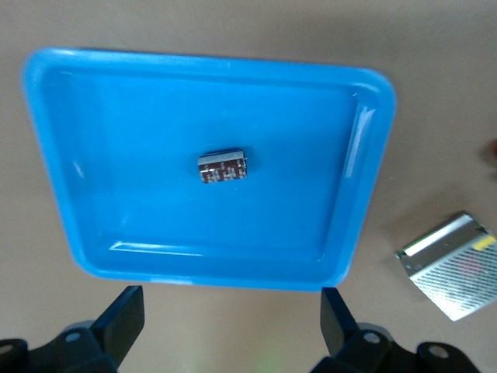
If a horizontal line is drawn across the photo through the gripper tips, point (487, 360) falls below it.
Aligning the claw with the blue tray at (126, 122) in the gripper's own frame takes 11.7 centimeters left and 11.8 centimeters up.
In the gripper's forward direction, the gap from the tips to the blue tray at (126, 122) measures 15.5 centimeters.
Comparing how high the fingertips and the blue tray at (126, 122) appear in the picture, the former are lower.
